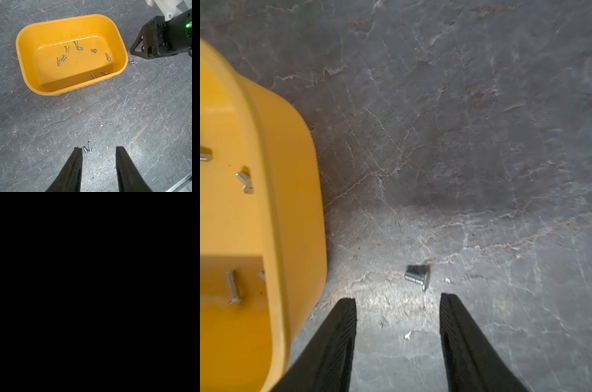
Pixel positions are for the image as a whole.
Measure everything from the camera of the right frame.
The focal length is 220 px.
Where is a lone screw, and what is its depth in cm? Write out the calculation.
Pixel: (417, 274)
Endpoints: (405, 277), (430, 277)
Size in pixels = 430 − 405 = 25 px
Real size ≈ 1.7 cm
Distance from the camera = focal length × real size ÷ size in pixels = 220 × 1.7 ÷ 25 = 15.0 cm
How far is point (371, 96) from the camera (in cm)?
13.5
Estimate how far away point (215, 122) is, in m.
0.150
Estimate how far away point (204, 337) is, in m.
0.146
